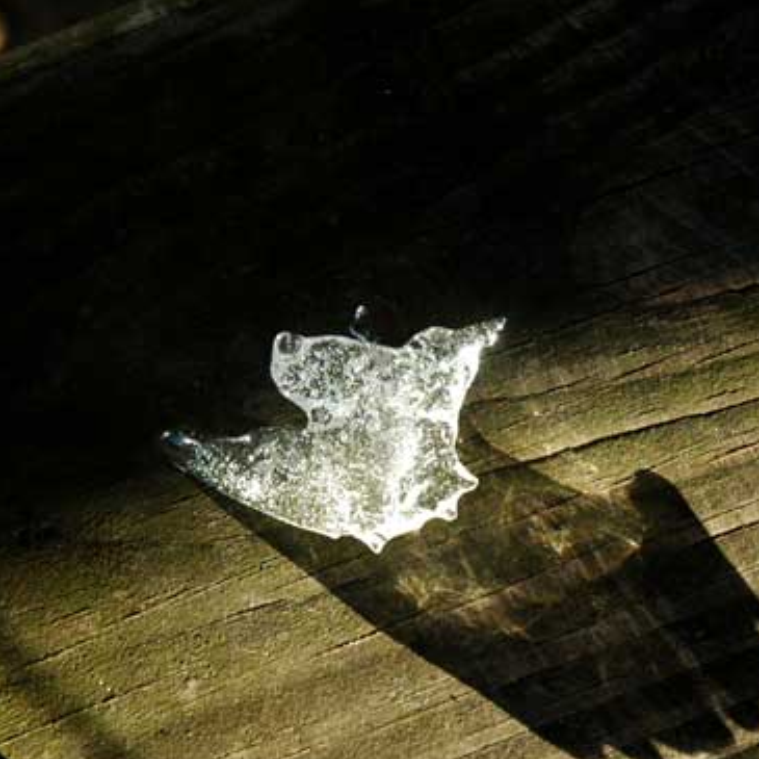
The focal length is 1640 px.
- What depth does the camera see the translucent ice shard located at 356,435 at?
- 16.8 centimeters from the camera.
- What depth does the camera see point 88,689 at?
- 16.0 centimeters from the camera.
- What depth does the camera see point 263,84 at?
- 16.7 centimeters from the camera.
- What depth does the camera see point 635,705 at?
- 16.1 centimeters from the camera.
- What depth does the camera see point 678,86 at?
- 16.9 centimeters from the camera.
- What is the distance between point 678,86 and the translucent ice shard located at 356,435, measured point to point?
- I'd say 4.9 centimeters.
